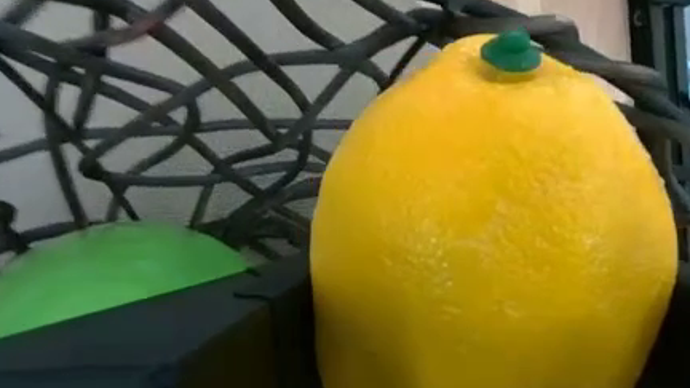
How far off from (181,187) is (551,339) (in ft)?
0.51

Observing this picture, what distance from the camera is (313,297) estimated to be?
7.9 centimetres

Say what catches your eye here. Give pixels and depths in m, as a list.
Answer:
- yellow lemon (491, 241): 0.064 m
- green stem nub (510, 50): 0.065 m

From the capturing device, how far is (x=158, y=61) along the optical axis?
0.623 feet

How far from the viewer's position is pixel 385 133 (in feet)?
0.23

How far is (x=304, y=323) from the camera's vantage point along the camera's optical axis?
0.08 meters

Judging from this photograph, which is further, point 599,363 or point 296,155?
point 296,155

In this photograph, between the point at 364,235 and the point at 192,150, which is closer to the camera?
the point at 364,235

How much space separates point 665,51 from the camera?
23.0cm

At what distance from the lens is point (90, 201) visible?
186 millimetres

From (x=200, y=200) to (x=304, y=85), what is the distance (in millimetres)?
57

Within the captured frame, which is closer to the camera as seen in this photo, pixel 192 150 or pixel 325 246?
pixel 325 246

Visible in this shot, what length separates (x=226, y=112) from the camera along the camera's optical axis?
0.19 m

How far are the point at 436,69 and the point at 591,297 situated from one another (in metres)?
0.04

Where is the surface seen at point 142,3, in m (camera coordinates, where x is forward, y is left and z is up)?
(0.190, 0.071, 0.067)

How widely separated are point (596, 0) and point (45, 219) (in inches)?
9.60

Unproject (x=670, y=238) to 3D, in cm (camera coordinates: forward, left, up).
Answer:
(6.9, -4.7, -0.6)

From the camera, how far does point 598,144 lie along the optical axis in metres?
0.06
